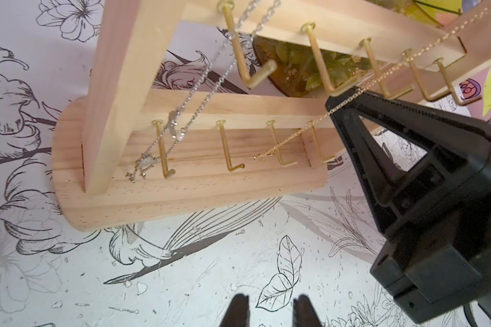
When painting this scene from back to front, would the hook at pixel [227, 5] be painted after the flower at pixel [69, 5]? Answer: yes
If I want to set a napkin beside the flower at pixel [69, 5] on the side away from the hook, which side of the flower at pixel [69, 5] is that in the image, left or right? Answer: left
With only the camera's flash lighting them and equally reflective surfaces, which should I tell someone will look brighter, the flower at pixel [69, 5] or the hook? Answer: the hook
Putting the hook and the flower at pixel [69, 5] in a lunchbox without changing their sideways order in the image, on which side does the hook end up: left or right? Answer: right
